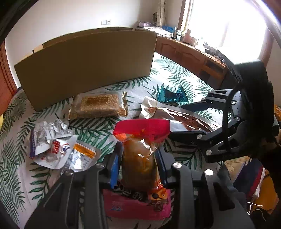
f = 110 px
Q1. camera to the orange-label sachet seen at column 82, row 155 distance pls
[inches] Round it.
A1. Its depth is about 5 inches.

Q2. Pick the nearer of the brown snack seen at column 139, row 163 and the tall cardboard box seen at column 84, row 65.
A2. That would be the brown snack.

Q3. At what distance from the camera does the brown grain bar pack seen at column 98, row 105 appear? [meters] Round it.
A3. I'd say 0.17 meters.

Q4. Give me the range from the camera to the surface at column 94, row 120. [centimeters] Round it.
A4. Roughly 17 centimeters.

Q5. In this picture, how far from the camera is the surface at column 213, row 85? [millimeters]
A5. Looks like 992 millimeters.

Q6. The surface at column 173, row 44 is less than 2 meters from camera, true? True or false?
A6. True.

